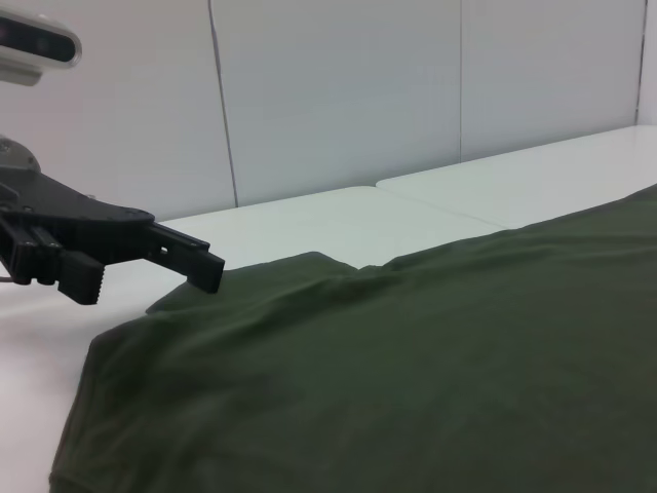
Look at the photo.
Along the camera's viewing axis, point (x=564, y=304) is 47.6 cm out.
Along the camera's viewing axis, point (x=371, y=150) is 94.5 cm out.
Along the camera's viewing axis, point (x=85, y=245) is 41.2 cm out.
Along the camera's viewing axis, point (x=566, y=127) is 111.7 cm out.
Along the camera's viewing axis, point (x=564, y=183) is 83.6 cm out.
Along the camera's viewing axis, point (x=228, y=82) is 81.2 cm out.
